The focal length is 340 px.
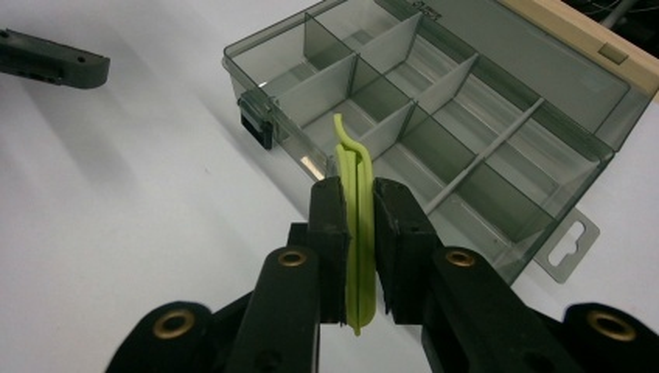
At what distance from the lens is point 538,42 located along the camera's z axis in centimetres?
29.0

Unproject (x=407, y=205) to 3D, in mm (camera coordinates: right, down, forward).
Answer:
(20, 5, 84)

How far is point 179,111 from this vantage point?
0.226 meters

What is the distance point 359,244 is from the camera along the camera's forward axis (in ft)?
0.306

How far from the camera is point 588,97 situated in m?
0.263

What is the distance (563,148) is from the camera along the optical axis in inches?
8.45

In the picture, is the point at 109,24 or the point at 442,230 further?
the point at 109,24

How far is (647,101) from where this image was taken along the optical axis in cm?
25.9

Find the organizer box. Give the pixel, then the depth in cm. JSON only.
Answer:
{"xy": [498, 100], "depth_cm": 22.9}

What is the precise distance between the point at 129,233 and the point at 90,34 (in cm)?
16.8

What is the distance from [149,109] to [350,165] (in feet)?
0.607

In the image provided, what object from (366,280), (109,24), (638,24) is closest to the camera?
(366,280)

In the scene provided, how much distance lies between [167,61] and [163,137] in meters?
0.068

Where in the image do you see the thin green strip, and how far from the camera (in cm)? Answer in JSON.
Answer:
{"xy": [356, 202], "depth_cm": 9.6}

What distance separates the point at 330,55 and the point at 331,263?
186mm

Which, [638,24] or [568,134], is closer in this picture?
[568,134]

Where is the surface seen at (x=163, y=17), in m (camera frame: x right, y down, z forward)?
(-0.131, -0.133, 0.266)

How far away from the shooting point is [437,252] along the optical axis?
72 millimetres

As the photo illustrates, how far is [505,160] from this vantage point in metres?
0.229
